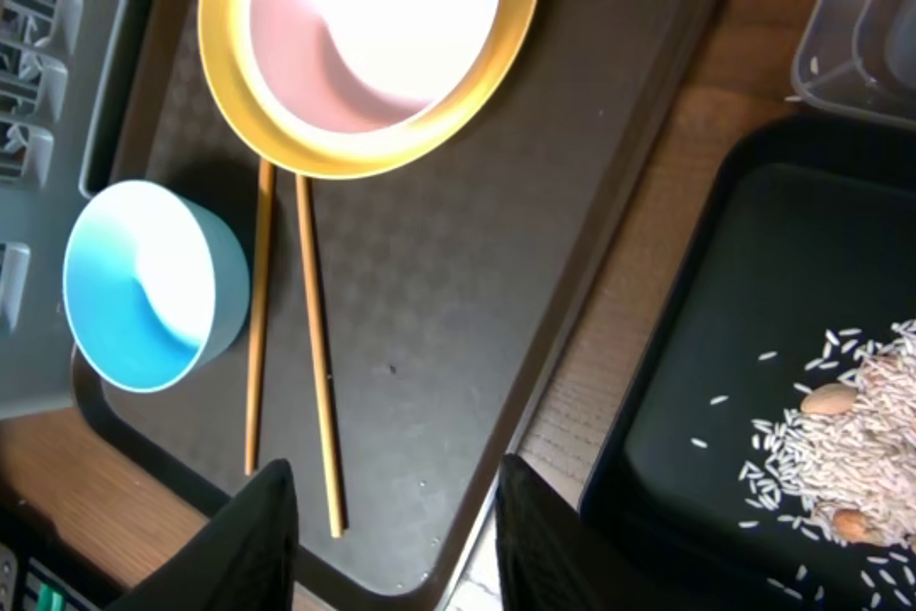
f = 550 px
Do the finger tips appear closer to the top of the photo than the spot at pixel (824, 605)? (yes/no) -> yes
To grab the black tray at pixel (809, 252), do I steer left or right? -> right
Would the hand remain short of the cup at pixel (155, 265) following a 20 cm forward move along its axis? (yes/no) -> yes
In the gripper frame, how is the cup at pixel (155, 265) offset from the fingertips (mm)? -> left 152 mm, then down 56 mm, then forward 263 mm
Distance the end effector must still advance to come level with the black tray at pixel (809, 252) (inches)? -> 5 in
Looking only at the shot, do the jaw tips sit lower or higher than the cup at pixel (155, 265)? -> lower
